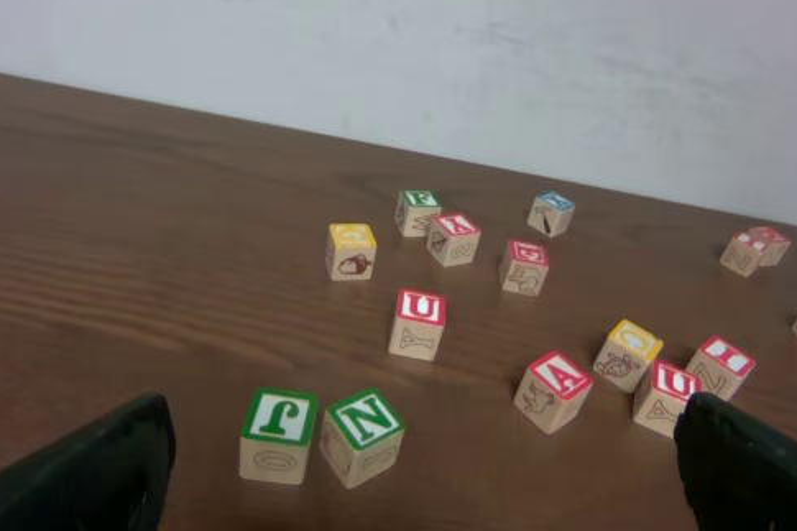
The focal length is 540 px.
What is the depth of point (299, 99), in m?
0.585
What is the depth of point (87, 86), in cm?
57.9
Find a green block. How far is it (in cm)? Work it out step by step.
Pixel: (280, 421)
Edges: (250, 411), (315, 421)
Apparent size = sqrt((315 - 250)**2 + (421 - 411)**2) = 66 px
True size ~ 3.0 cm
Depth = focal length * true size / apparent size = 540 * 3.0 / 66 = 24.5 cm
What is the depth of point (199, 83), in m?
0.576
